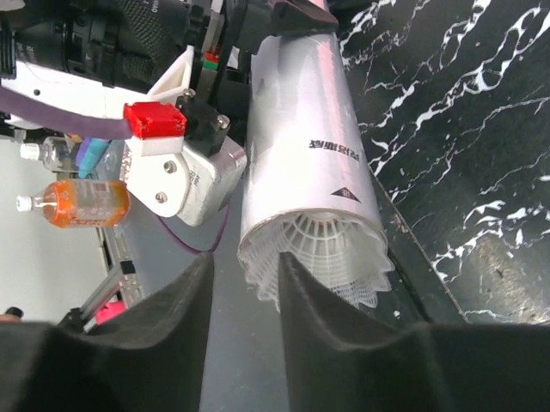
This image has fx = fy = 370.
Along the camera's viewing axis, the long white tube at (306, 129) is 7 inches out.
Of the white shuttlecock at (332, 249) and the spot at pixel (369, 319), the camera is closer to the spot at pixel (369, 319).
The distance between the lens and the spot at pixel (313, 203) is 6 inches.
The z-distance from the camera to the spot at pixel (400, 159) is 16 inches.
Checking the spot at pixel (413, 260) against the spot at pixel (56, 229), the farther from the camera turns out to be the spot at pixel (56, 229).
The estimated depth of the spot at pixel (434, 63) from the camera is 15 inches.
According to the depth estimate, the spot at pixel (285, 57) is 9 inches from the camera.
